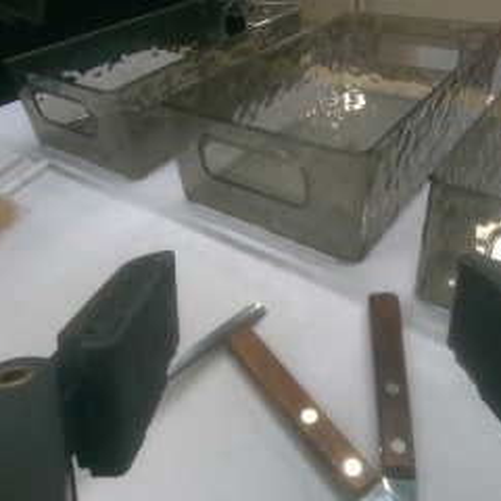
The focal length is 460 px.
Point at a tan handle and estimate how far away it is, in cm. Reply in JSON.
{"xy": [355, 474], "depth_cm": 17.4}
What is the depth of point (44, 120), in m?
0.407
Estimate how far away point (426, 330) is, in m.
0.237
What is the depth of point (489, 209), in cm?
19.7
